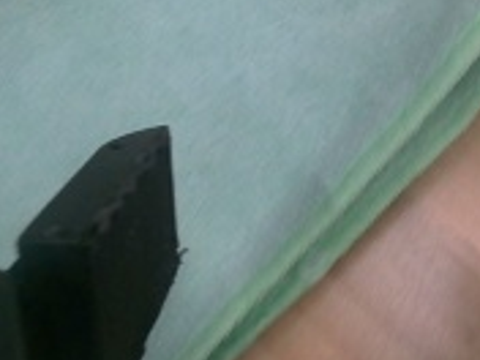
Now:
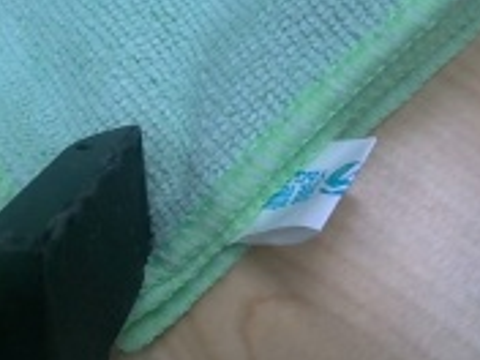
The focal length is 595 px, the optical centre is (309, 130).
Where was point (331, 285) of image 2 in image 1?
out of view
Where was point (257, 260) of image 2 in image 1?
out of view
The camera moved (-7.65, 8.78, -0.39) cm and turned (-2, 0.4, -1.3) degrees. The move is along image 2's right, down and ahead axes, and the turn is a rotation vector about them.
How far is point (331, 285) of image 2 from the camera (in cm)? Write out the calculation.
Same point in image 1: out of view, so can't triangulate
Depth by eye: about 10.2 cm
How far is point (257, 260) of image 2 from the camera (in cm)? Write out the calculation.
Same point in image 1: out of view, so can't triangulate
Depth by eye: about 10.5 cm
